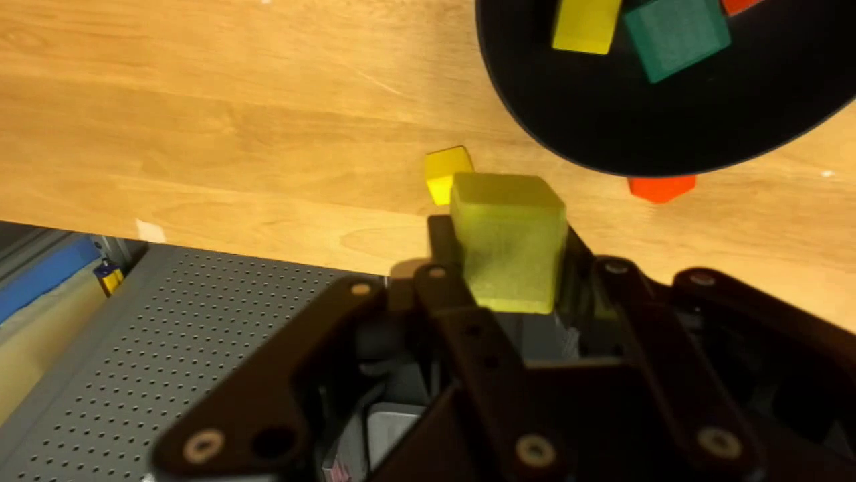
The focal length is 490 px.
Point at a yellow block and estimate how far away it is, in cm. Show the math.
Position in the image: (511, 254)
Endpoints: (458, 241), (566, 246)
Apparent size = sqrt((566 - 458)**2 + (246 - 241)**2) = 108 px
Actual size ~ 3.1 cm
Depth = focal length * actual size / apparent size = 490 * 3.1 / 108 = 14.1 cm
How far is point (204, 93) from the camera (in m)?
0.34
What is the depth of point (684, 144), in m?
0.26
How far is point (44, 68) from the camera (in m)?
0.35
